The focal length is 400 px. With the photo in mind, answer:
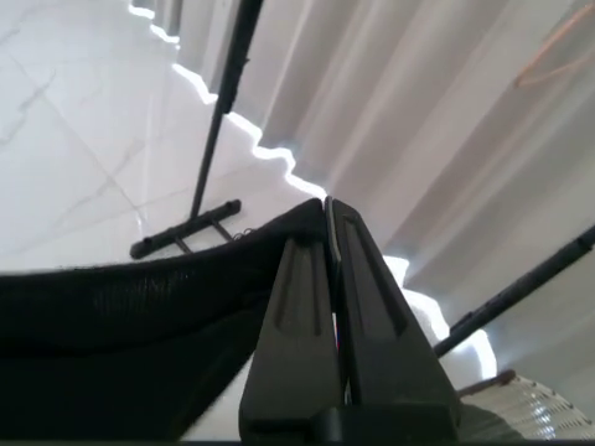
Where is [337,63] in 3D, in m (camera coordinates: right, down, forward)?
(0.135, -0.538, 1.352)

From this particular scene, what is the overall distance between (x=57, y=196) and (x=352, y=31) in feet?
3.405

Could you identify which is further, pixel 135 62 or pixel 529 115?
pixel 135 62

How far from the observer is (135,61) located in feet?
5.557

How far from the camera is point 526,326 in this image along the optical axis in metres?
1.219

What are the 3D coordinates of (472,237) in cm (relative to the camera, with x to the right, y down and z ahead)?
(53.4, 4.3, 123.2)

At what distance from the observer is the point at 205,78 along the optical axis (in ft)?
5.840

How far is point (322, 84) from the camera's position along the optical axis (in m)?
1.424

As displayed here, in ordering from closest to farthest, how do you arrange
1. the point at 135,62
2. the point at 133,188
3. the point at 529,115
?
the point at 529,115 → the point at 133,188 → the point at 135,62

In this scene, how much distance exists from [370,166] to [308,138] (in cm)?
27.7

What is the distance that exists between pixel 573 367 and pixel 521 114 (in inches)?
29.18

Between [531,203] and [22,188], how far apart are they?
143.6 centimetres

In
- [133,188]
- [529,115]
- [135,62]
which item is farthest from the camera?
[135,62]

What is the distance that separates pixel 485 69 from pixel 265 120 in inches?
32.10

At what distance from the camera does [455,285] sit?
1.339m

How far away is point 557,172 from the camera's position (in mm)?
1023

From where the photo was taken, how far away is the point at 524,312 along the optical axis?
120.4 cm

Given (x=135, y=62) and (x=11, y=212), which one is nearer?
(x=11, y=212)

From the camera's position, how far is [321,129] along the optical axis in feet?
4.826

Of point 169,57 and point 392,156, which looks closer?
point 392,156

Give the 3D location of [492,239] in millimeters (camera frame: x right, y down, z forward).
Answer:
(579, 49, 1199)

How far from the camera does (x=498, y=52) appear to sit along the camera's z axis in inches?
40.05

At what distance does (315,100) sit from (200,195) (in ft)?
1.971
